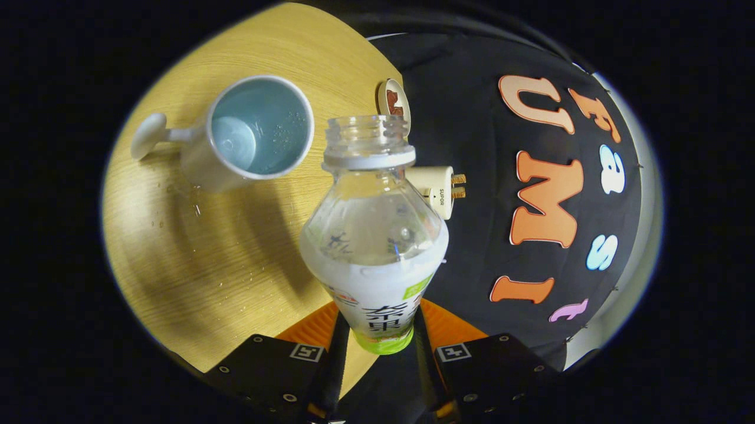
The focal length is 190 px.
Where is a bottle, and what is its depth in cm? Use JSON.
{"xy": [373, 239], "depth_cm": 6.7}
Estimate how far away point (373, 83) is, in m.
0.40
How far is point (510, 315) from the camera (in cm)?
59.9
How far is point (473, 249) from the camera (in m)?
0.65
